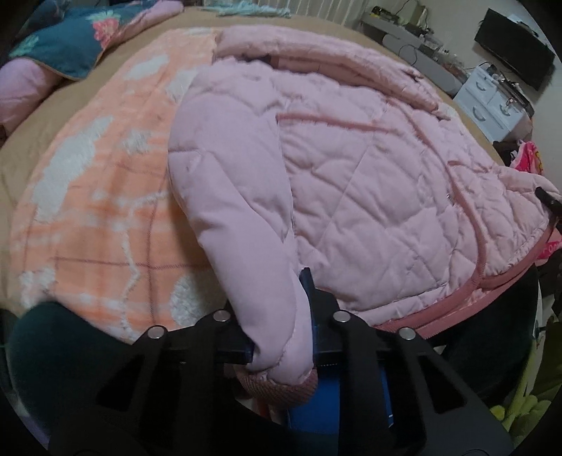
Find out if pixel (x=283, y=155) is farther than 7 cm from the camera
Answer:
Yes.
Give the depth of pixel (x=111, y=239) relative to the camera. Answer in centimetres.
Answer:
11.7 cm.
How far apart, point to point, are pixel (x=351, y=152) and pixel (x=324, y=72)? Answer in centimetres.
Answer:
21.7 cm.
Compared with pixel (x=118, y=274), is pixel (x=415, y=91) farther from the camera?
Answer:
Yes.
